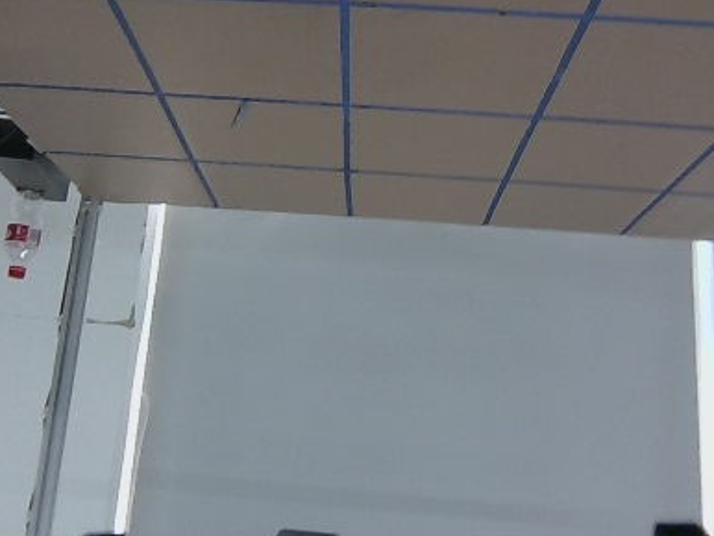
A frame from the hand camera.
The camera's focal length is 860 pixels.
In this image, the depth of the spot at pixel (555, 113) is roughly 1.07 meters.
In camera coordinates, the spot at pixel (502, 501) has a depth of 2.56 meters.
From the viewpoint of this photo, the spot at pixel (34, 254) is 1.56 meters away.
